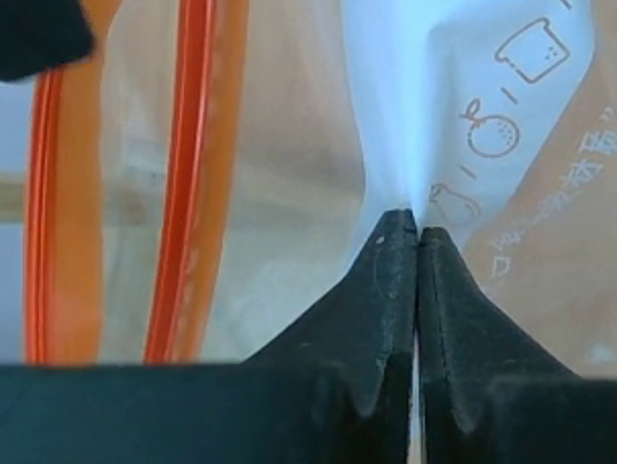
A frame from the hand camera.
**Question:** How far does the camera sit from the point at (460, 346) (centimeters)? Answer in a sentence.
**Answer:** The point at (460, 346) is at a depth of 9 cm.

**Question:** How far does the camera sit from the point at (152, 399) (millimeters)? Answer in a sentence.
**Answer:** Measured from the camera, the point at (152, 399) is 36 mm away.

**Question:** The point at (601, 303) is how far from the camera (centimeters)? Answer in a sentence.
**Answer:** The z-distance from the camera to the point at (601, 303) is 33 cm.

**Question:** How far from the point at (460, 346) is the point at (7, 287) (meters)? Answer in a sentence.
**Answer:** From the point at (7, 287) to the point at (460, 346) it is 0.65 m.

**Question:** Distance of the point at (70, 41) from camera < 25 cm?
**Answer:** yes

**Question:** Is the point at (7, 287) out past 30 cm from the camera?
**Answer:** yes

